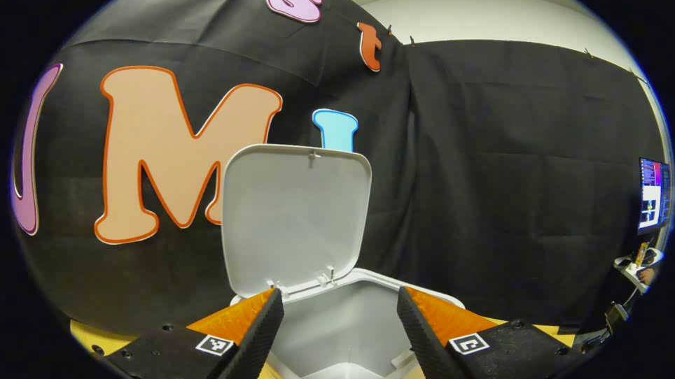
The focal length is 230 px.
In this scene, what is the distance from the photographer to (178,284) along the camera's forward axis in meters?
0.277

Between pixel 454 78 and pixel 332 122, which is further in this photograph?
pixel 454 78

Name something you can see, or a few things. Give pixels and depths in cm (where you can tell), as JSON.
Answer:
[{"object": "lid", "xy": [295, 216], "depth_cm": 22.0}, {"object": "bin", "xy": [342, 329]}]

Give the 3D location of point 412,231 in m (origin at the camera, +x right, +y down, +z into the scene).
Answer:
(0.267, 0.172, 0.759)

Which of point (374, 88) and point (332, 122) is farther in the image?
point (374, 88)

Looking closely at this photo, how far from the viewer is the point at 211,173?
0.315 meters

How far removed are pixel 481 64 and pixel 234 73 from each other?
2.725 feet

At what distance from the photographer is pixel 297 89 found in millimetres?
422

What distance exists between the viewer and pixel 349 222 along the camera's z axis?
0.270 metres

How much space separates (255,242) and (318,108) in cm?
37.9

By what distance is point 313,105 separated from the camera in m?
0.457

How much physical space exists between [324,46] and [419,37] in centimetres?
65.6

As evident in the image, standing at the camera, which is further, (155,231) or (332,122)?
(332,122)

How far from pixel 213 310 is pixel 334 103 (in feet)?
1.878

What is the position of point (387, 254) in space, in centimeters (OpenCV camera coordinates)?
(15.7, 23.3, 66.3)

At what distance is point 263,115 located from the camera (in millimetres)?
368

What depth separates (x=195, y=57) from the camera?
25.7 centimetres

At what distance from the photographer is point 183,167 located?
10.92 inches
